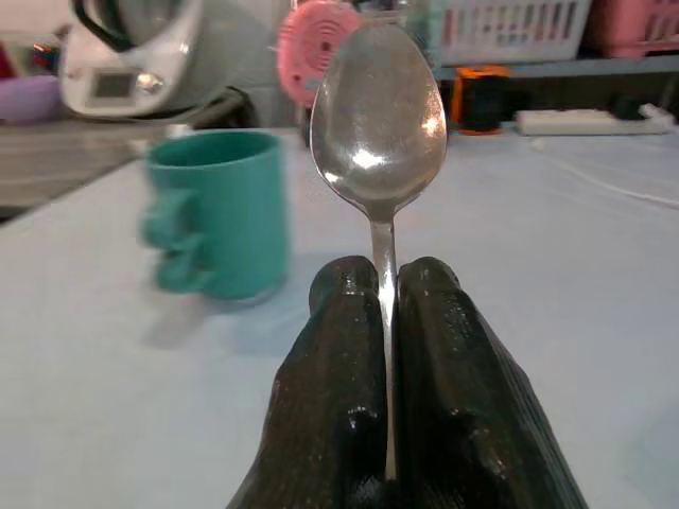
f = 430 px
please estimate depth for the mug @ <216, 224>
Answer: About 23.2 centimetres.
Need to know the nearer one: the surface at <213, 325> or the surface at <387, 280>.
Answer: The surface at <387, 280>.
How far apart are the spoon @ <379, 117> and the mug @ <216, 224> in real space, point to point?
Answer: About 13.4 centimetres.
